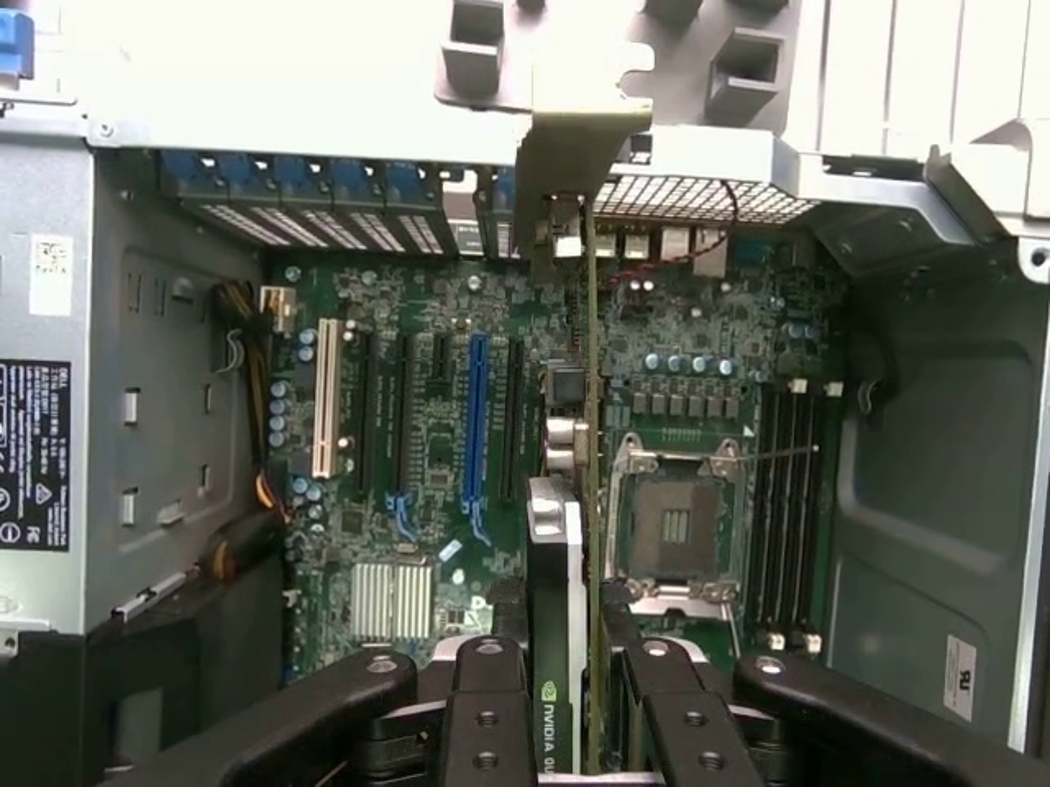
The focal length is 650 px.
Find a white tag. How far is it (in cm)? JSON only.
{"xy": [960, 663], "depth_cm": 26.3}
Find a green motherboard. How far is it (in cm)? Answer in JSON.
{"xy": [414, 364], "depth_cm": 35.9}
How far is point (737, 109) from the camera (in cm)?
35.7
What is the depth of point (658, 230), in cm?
33.5
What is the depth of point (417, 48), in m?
0.370
